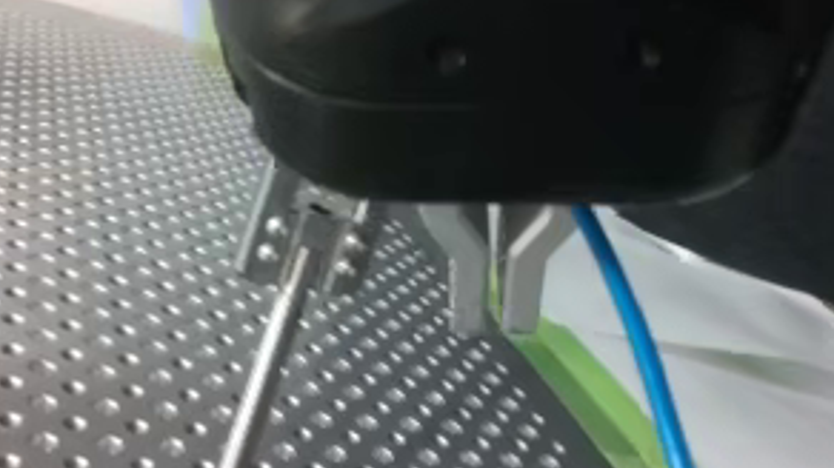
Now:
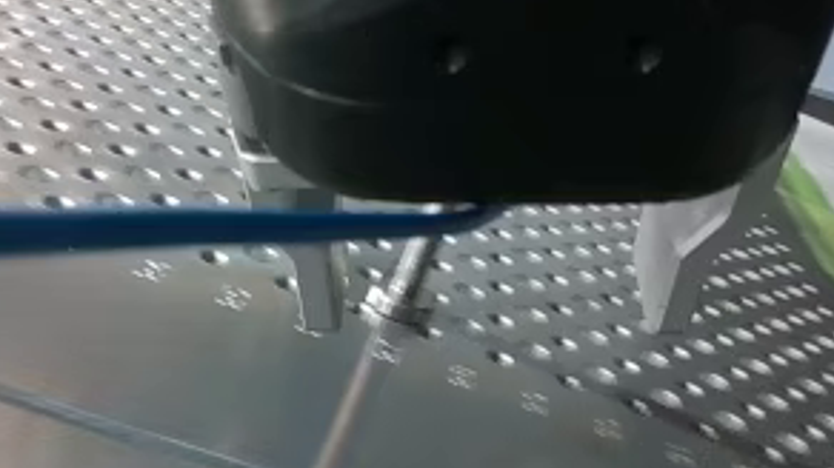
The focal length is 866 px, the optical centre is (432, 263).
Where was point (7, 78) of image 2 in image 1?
out of view
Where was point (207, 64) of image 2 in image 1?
out of view
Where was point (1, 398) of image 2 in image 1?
out of view
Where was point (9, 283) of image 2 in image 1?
out of view
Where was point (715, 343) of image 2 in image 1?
out of view
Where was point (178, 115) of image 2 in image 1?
out of view
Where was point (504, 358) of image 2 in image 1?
out of view
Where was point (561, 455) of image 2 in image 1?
out of view
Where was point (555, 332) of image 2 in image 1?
out of view
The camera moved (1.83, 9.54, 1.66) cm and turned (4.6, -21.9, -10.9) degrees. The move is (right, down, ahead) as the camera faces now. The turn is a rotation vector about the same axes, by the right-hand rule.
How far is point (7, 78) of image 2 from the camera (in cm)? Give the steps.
In image 1: out of view, so can't triangulate
Depth ~ 26.7 cm
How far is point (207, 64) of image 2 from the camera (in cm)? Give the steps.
In image 1: out of view, so can't triangulate
Depth ~ 34.1 cm
